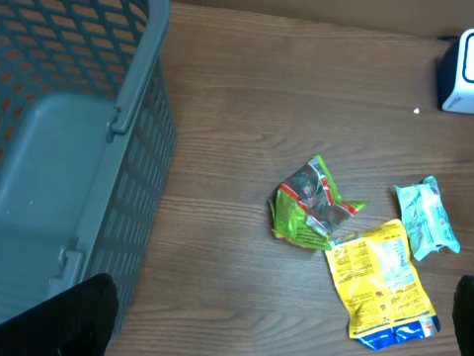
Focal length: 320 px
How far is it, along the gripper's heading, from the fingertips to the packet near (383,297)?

about 0.280 m

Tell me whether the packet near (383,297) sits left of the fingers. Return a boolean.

false

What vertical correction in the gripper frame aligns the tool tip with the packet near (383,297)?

down 0.296 m

